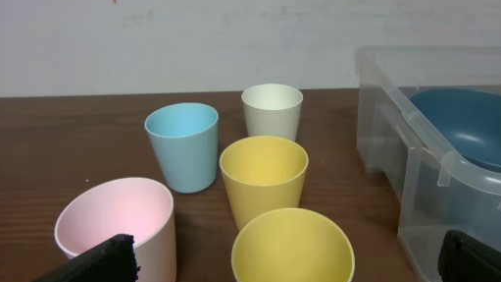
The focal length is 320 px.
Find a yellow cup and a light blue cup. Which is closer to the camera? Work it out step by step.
Yellow cup: pixel (263, 161), depth: about 31.8 cm
Light blue cup: pixel (182, 125), depth: about 36.5 cm
Depths: 31.8 < 36.5
Closer: yellow cup
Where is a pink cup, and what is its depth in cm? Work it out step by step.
Pixel: (125, 205)
Endpoints: (85, 192), (174, 276)
Size in pixels = sqrt((174 - 85)^2 + (276 - 192)^2) = 122 px
Actual size: about 9.5 cm
Depth = focal length * actual size / size in pixels = 320 * 9.5 / 122 = 24.9 cm
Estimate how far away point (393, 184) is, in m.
0.354
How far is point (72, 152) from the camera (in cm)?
42.4
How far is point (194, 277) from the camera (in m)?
0.271
